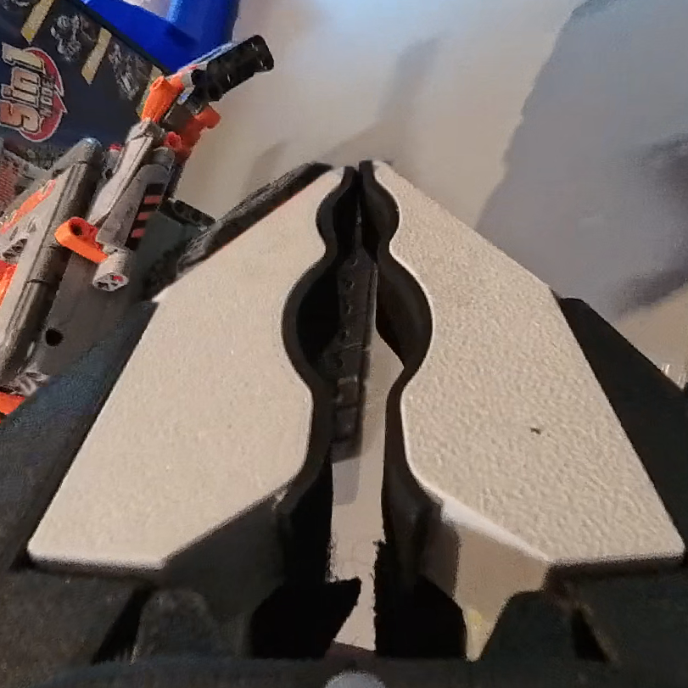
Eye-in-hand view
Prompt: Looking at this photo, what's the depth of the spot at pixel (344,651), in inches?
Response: I'd estimate 9.0 inches.

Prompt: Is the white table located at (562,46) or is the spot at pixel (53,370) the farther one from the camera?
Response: The white table located at (562,46) is further away.

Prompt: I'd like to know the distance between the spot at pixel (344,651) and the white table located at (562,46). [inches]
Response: 9.0 inches or so.

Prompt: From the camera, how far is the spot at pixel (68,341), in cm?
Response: Depth: 22.0 centimetres.

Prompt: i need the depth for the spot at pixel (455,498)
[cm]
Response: Somewhere near 7.2 centimetres.

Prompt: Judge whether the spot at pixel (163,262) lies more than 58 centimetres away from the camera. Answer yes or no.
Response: no

